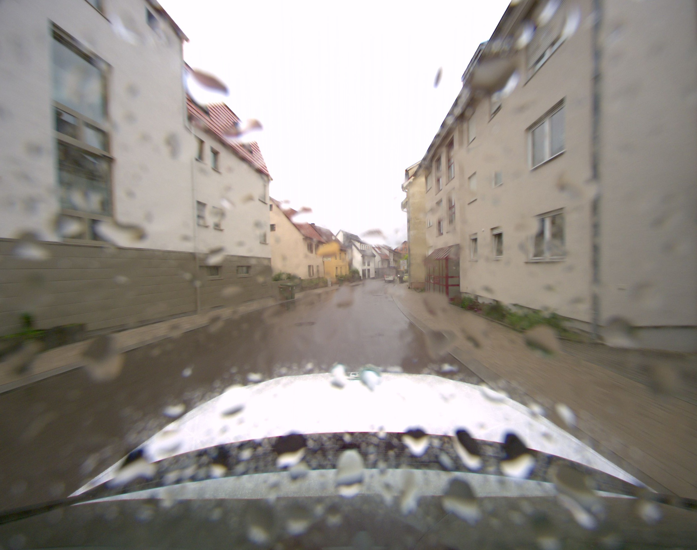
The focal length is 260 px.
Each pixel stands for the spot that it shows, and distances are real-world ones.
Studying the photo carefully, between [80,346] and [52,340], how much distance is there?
23.2 inches

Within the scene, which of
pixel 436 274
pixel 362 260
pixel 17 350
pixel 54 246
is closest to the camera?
pixel 17 350

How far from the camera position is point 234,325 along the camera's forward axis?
14.1 m

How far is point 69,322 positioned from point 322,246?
29.4 metres

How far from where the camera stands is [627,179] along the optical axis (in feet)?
18.1

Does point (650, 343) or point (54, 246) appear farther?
point (54, 246)

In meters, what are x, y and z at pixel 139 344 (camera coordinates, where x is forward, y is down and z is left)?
(6.15, 1.66, 5.04)

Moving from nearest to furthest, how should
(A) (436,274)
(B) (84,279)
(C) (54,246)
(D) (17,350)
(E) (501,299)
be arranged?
1. (D) (17,350)
2. (C) (54,246)
3. (B) (84,279)
4. (E) (501,299)
5. (A) (436,274)

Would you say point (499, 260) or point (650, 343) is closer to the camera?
point (650, 343)

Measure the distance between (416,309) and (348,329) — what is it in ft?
14.7

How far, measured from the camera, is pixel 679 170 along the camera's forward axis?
5486 mm

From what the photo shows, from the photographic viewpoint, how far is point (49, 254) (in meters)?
6.28

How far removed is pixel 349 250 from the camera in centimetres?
4793

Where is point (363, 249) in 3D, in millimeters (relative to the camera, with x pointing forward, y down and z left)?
(60037, -5490, -2291)

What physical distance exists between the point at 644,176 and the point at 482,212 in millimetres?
5630

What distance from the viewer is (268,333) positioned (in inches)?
274

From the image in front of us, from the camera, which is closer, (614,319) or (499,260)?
(614,319)

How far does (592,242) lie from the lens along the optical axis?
574 centimetres

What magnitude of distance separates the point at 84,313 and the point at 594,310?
41.5 ft

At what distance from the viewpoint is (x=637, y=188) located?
18.1ft

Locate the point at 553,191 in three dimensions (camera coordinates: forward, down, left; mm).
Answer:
(6969, -2152, -5355)

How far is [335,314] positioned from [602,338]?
740 centimetres

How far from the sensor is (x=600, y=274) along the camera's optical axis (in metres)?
5.67
